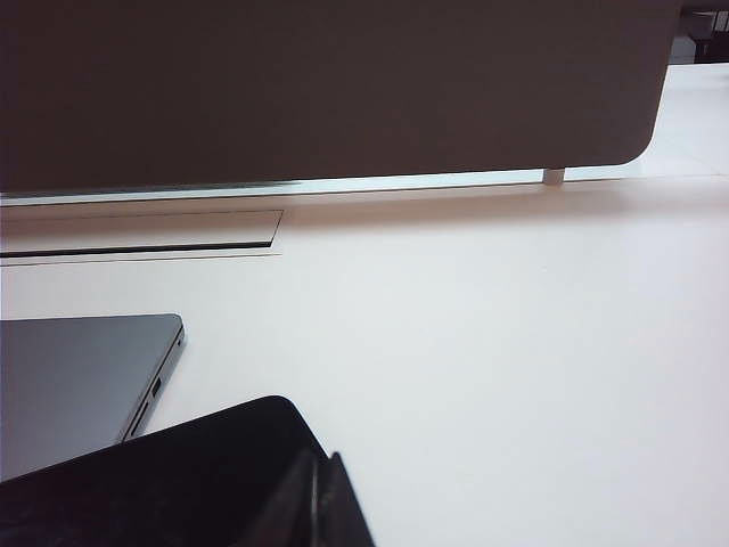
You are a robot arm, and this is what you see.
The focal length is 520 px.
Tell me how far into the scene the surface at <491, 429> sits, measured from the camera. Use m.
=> 0.298
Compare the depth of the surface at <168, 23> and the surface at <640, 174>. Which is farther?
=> surface at <640, 174>
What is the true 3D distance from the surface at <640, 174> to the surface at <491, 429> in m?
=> 0.476
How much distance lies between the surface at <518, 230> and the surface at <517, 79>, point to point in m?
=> 0.161
